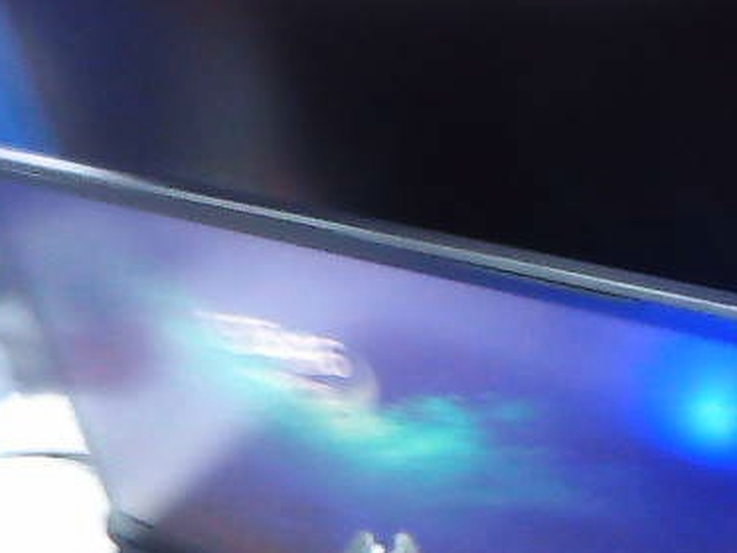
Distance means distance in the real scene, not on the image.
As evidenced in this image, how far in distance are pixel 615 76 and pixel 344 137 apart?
146 mm

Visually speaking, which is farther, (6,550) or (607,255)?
(6,550)

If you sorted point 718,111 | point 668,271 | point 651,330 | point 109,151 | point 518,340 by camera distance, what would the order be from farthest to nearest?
1. point 109,151
2. point 668,271
3. point 718,111
4. point 518,340
5. point 651,330

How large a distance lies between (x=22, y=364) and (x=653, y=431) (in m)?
0.702

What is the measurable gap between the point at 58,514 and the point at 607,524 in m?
0.432

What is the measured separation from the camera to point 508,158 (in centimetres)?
38.5

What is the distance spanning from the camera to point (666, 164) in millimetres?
344

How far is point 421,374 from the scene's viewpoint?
29.6cm

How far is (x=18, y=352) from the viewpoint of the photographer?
85.8 cm

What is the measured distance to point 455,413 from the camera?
29.5 centimetres

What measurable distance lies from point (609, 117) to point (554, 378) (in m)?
0.133

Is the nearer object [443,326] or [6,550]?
[443,326]

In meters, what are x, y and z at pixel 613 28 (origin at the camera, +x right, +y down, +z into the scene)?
(0.091, -0.092, 0.321)

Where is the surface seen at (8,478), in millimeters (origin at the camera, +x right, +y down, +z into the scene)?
(-240, 134, 652)

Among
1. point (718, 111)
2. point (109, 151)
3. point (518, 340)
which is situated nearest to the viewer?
point (518, 340)

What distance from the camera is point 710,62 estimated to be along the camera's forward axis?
1.012ft

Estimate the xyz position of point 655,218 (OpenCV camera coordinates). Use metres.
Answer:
(0.118, -0.024, 0.362)

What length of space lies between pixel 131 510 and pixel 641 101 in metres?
0.337

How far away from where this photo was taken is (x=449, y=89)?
14.99 inches

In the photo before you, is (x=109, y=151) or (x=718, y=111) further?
(x=109, y=151)

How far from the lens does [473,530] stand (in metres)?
0.321

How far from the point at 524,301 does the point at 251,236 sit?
109 mm

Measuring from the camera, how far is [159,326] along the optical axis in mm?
384
